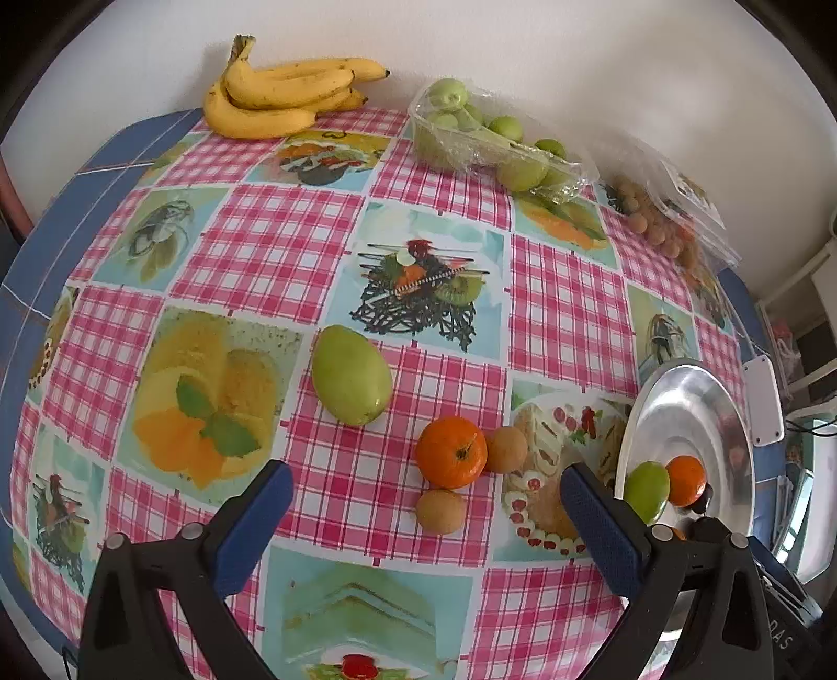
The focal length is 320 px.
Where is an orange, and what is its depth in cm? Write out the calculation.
Pixel: (451, 454)
Endpoints: (420, 436), (483, 468)
Span in pixels = sqrt((483 - 420)^2 + (468 - 436)^2) = 71 px
Actual span ≈ 3.6 cm
Distance from the camera = focal length * actual span / span in pixels = 320 * 3.6 / 71 = 16.2 cm
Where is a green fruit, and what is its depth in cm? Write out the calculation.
Pixel: (353, 378)
Endpoints: (316, 343), (383, 410)
Span in pixels = sqrt((383 - 316)^2 + (410 - 343)^2) = 95 px
Actual span ≈ 4.9 cm
Distance from the camera = focal length * actual span / span in pixels = 320 * 4.9 / 95 = 16.5 cm
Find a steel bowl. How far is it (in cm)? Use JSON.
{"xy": [684, 411], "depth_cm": 22.4}
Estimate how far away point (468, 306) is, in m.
0.22
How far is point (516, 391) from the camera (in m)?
0.20
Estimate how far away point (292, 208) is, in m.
0.22
